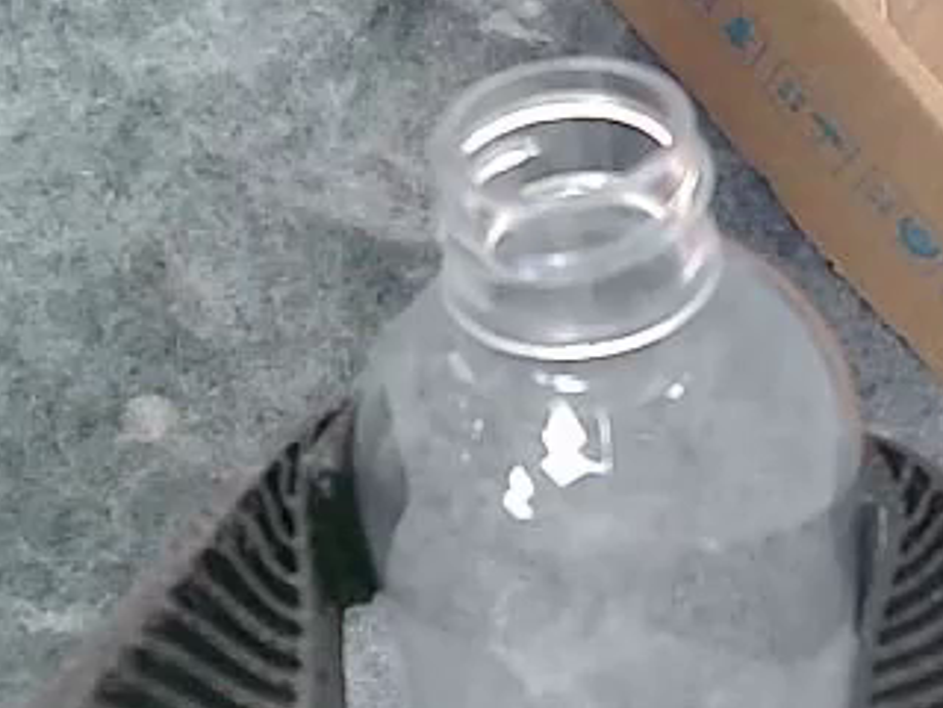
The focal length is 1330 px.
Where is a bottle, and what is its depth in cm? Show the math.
Pixel: (608, 420)
Edge pixels: (363, 498), (856, 498)
Apparent span = 856 - 363 = 493 px
Actual span ≈ 4.4 cm
Depth = focal length * actual span / apparent span = 1330 * 4.4 / 493 = 11.9 cm
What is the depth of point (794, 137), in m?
0.230
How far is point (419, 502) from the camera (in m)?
0.117
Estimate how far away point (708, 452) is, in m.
0.115
